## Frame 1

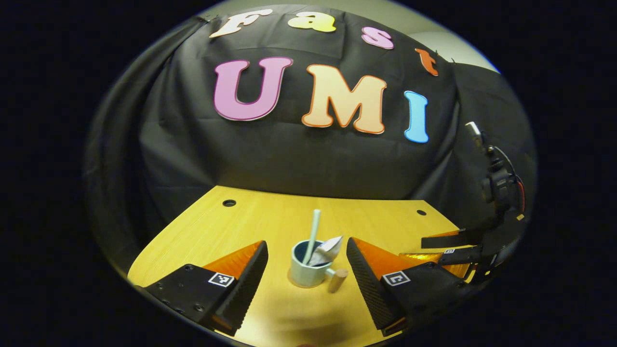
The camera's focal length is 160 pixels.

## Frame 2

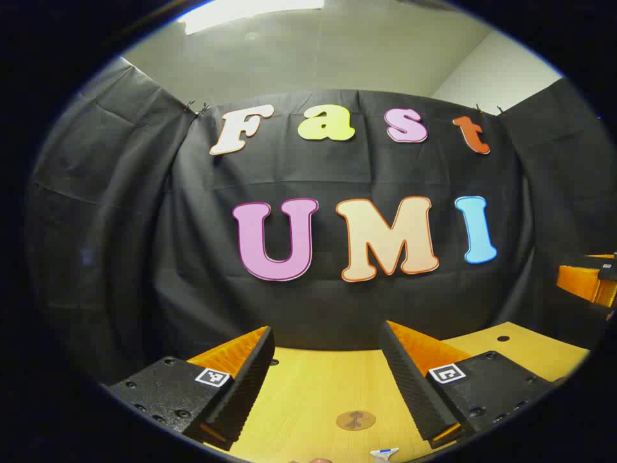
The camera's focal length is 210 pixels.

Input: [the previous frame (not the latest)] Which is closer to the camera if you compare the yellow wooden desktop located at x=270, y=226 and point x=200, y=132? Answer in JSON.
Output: {"result": "yellow wooden desktop located at x=270, y=226"}
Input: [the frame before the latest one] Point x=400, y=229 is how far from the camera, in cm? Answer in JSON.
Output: {"result_cm": 48.2}
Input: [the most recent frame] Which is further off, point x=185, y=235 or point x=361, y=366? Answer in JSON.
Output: {"result": "point x=185, y=235"}
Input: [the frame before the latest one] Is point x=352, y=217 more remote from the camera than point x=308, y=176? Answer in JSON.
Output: {"result": false}
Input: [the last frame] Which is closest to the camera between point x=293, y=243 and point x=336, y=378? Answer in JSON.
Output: {"result": "point x=336, y=378"}
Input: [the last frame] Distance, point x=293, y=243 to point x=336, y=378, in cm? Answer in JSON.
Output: {"result_cm": 49.9}
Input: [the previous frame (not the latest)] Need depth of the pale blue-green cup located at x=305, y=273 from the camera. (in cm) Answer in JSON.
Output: {"result_cm": 20.6}
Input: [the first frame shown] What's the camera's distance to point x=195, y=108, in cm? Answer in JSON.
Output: {"result_cm": 43.0}
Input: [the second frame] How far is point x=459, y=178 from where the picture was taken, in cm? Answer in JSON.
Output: {"result_cm": 65.1}
